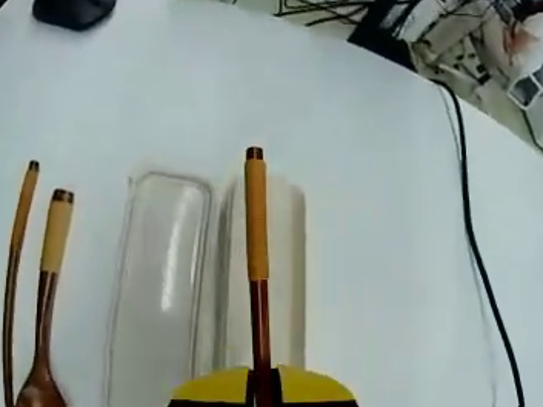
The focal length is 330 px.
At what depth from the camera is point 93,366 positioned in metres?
0.156

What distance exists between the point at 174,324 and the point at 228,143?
0.453 feet

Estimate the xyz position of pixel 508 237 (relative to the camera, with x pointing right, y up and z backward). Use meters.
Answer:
(0.311, -0.038, -0.344)

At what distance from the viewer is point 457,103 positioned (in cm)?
38.1

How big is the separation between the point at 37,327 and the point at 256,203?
0.499 feet

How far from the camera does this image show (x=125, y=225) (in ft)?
0.643

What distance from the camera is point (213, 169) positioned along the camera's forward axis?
0.764ft

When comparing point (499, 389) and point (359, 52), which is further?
point (359, 52)

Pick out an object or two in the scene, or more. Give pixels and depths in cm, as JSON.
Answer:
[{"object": "cutlery case", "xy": [279, 249], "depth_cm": 21.4}, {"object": "spoon", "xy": [42, 372], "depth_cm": 13.7}, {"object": "chopstick", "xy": [256, 280], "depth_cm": 12.1}]

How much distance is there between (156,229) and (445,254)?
0.858ft

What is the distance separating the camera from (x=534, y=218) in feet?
1.303

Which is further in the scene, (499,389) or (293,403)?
(499,389)

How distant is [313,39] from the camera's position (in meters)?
0.338

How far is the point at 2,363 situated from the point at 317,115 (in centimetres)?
31.7

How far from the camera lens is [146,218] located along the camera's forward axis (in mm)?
202

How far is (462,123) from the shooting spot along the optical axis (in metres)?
0.371

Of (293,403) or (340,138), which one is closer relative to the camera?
(293,403)

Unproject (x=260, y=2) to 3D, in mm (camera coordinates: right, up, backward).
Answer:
(-45, 1121, -1561)
